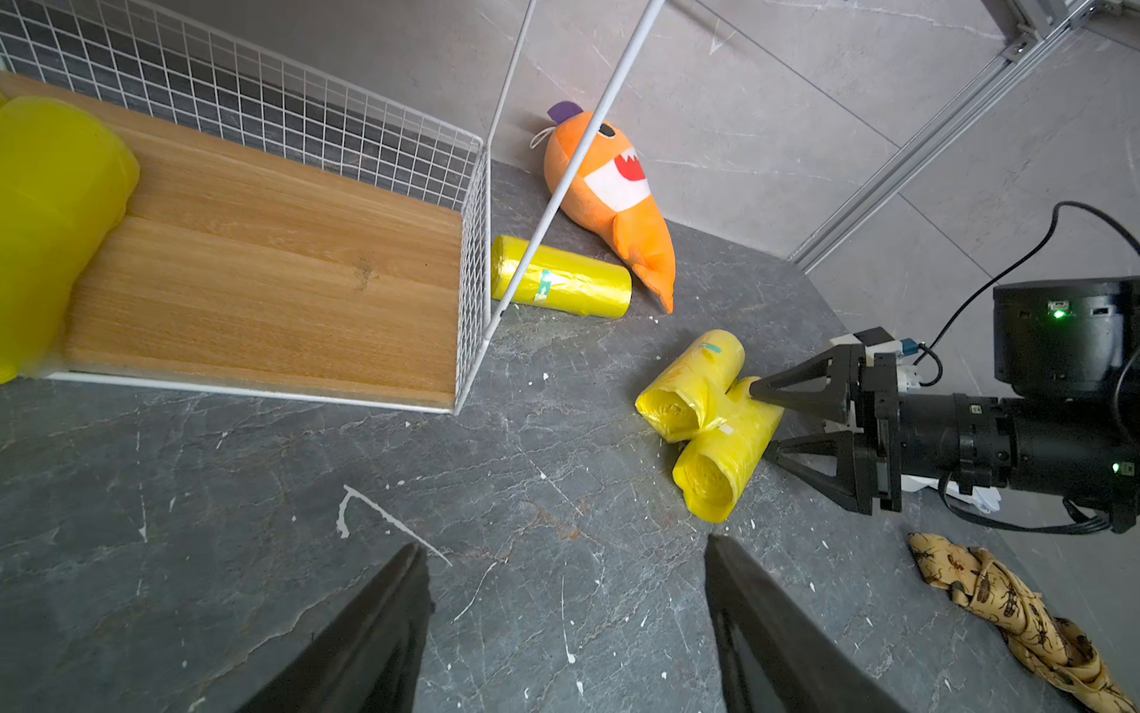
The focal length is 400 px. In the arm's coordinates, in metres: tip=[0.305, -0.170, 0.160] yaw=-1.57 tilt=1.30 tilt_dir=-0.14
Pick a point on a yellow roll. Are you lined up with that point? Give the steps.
Yellow roll: at (683, 402)
Going straight down, the gripper lands at: (433, 668)
Error right in the picture ≈ 0.151 m
Error up in the picture ≈ 0.162 m
Picture right, in the arm's axes = (cos(yaw), sin(yaw)) = (cos(-1.57), sin(-1.57)) = (0.001, -1.000)
Picture up, in the arm's axes = (-sin(yaw), cos(yaw)) = (1.000, 0.001)
Move = error right × picture right + error up × picture up = 0.151 × (0.001, -1.000) + 0.162 × (1.000, 0.001) = (0.162, -0.151) m
Goal = tip + move = (0.305, -0.170) + (0.162, -0.151) = (0.467, -0.321) m
Distance to move = √(0.162² + (-0.151)²) = 0.221 m
Lined up (within 0.02 m)? 0.221 ≥ 0.02, so no
